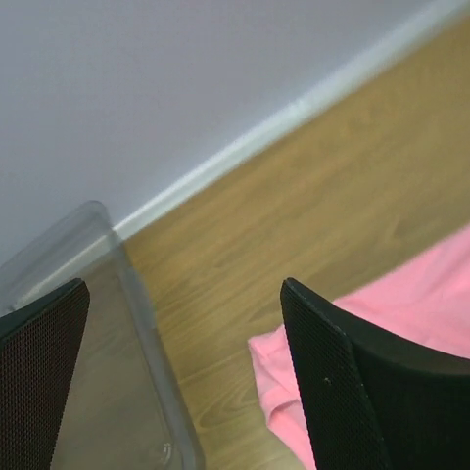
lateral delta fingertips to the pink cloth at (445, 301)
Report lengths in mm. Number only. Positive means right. 263
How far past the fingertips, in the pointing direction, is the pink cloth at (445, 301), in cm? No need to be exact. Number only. 12
